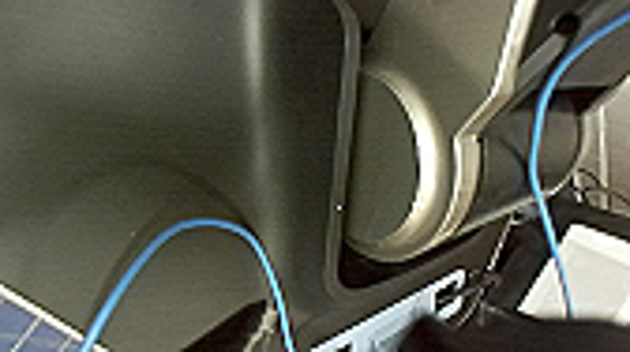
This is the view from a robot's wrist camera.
Prompt: Along the viewing direction, how far away is the point at column 16, row 117 in inches? Roughly is fine.
Response: Its depth is about 5 in.

Prompt: Of the point at column 455, row 35 and the point at column 380, row 185, which is a longer way from the camera?
Response: Probably the point at column 380, row 185.

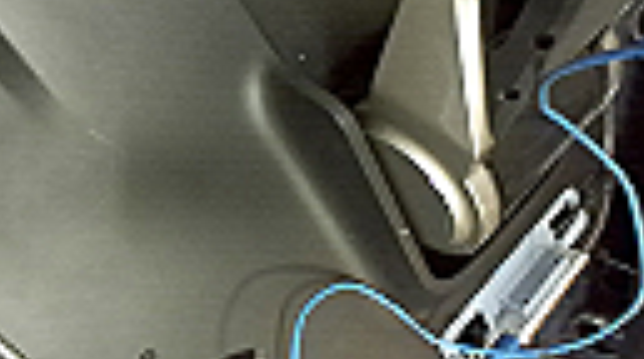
Prompt: Along the viewing direction, how far away is the point at column 416, row 132 in inches? Roughly is fine.
Response: Its depth is about 10 in.

Prompt: Of the point at column 37, row 211 and the point at column 571, row 246, which is a longer way from the camera?
Response: Probably the point at column 571, row 246.

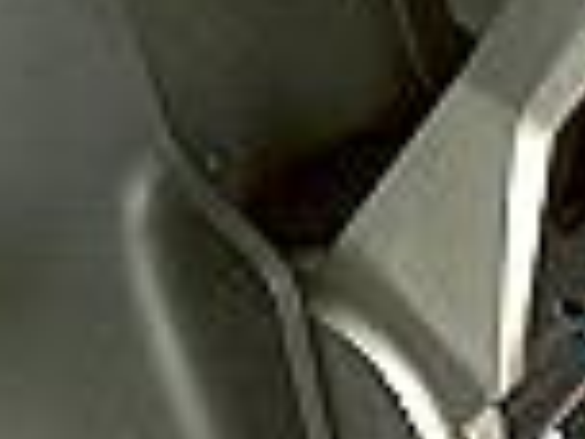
Prompt: Along the viewing direction, how far away is the point at column 257, row 103 in inches? Roughly is fine.
Response: Its depth is about 13 in.

Prompt: Of the point at column 442, row 19 and the point at column 388, row 234, which is a longer way from the camera?
Response: Probably the point at column 442, row 19.

